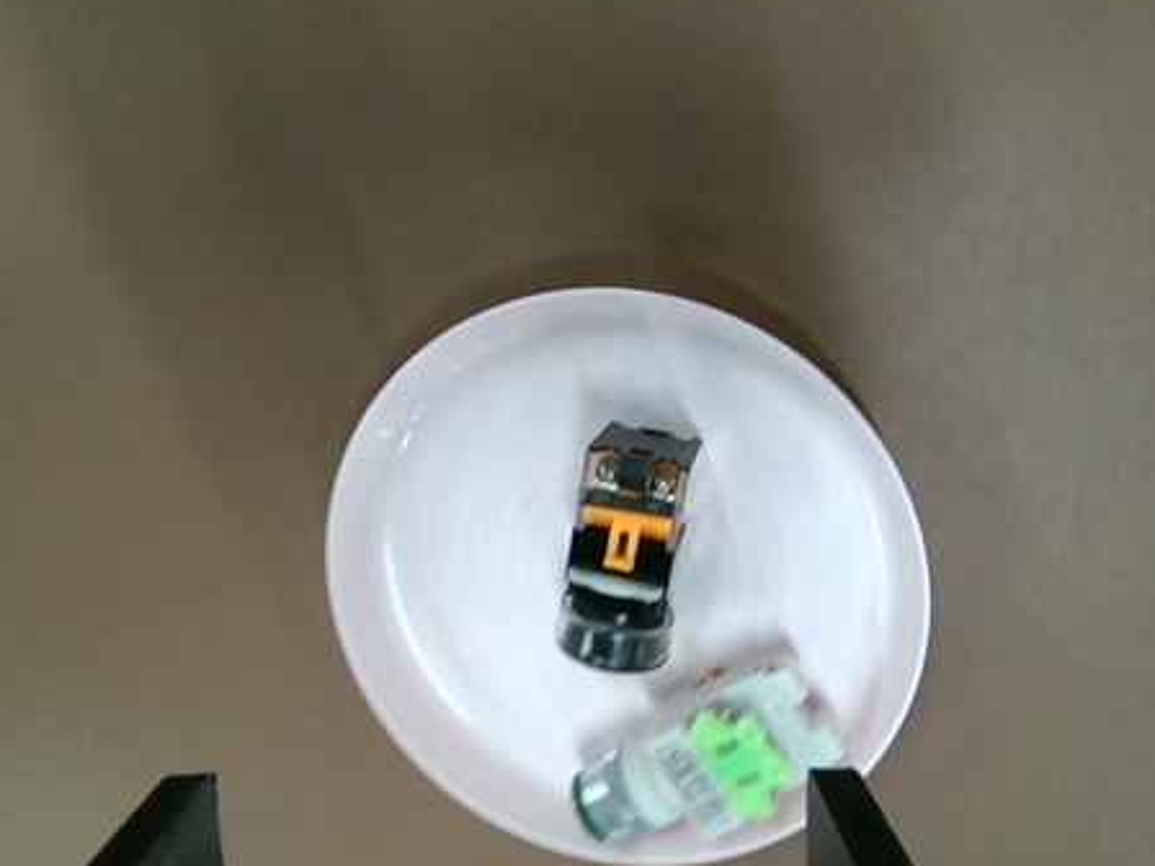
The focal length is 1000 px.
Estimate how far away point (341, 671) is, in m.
0.35
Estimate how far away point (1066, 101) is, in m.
0.25
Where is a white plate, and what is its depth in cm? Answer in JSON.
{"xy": [455, 496], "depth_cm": 31.5}
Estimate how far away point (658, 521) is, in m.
0.27
